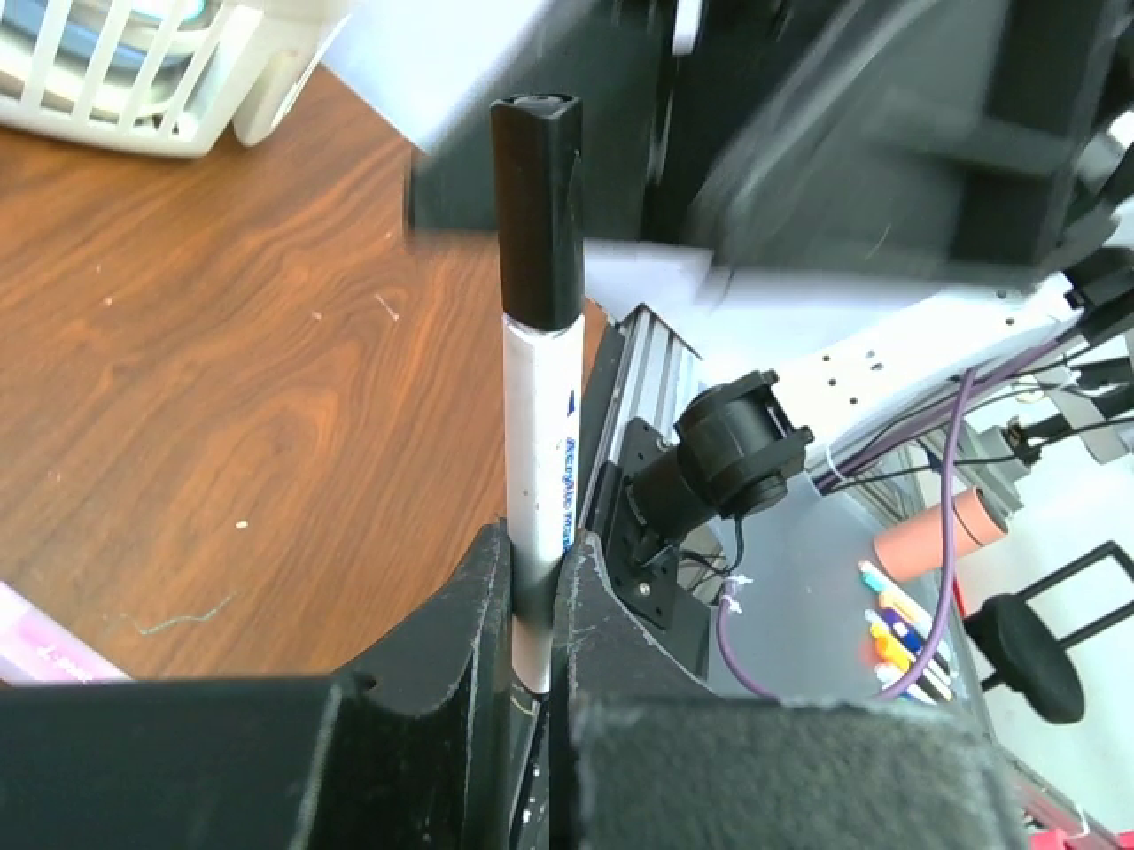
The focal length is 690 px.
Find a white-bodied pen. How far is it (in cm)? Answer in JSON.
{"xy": [537, 128], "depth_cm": 9.0}
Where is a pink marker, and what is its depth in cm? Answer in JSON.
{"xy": [41, 654], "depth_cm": 24.7}
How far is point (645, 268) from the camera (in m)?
0.759
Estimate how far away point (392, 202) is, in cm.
57.7
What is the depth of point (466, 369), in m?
0.525
